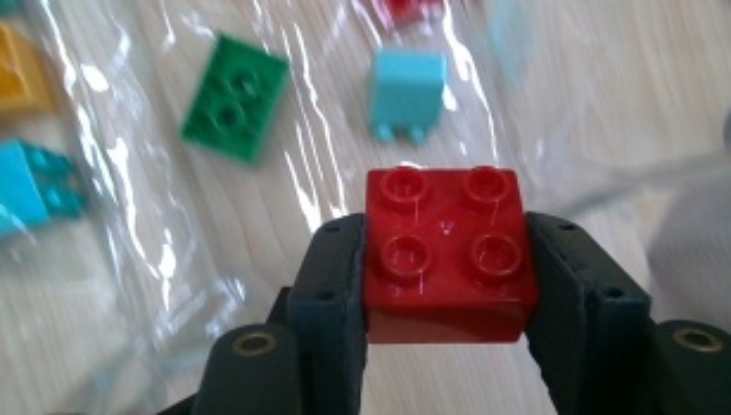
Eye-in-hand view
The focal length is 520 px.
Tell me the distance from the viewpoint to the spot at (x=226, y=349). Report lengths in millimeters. 68 millimeters.
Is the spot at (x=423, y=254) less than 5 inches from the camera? yes
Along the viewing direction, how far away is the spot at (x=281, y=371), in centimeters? Maybe 6.3 centimeters.
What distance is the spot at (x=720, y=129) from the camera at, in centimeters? I'd estimate 27.8 centimeters.
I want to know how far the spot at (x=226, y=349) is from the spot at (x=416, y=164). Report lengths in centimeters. Around 19.3 centimeters, point to point.
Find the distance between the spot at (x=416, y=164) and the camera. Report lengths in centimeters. Approximately 25.2 centimeters.
